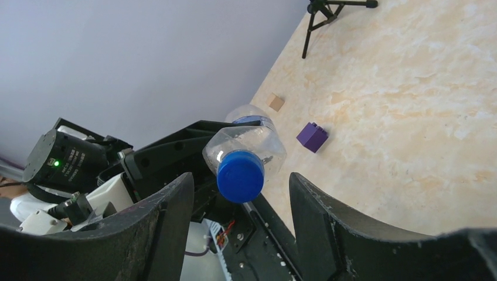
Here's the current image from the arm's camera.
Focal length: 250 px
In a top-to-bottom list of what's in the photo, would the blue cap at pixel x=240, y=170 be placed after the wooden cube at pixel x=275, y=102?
yes
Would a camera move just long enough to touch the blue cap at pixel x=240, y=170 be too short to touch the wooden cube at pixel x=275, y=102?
yes
